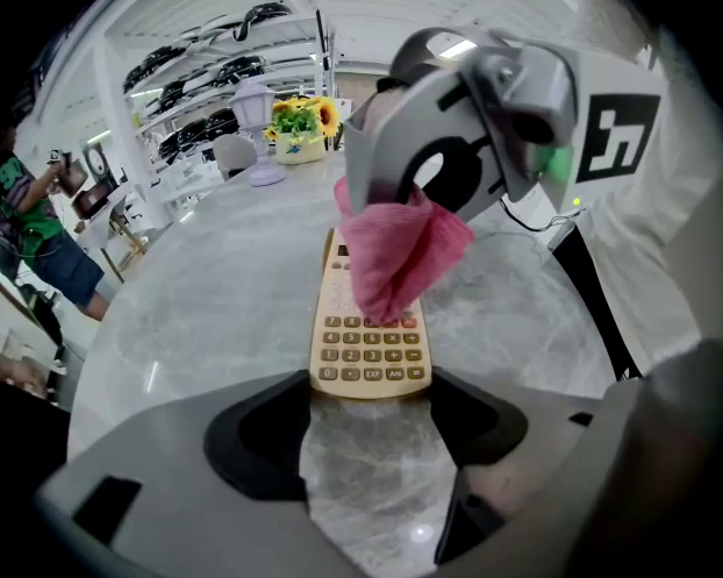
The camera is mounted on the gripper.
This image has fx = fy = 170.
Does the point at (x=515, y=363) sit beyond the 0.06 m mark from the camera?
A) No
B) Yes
B
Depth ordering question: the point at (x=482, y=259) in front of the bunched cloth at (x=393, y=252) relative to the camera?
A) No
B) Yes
A
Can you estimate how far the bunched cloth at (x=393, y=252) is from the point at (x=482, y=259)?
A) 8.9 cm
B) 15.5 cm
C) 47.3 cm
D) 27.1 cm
B
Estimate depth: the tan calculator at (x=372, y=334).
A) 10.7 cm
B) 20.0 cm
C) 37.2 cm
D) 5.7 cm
A
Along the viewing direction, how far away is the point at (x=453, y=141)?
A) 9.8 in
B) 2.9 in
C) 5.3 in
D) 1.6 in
B
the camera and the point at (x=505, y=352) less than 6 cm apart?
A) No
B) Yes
A
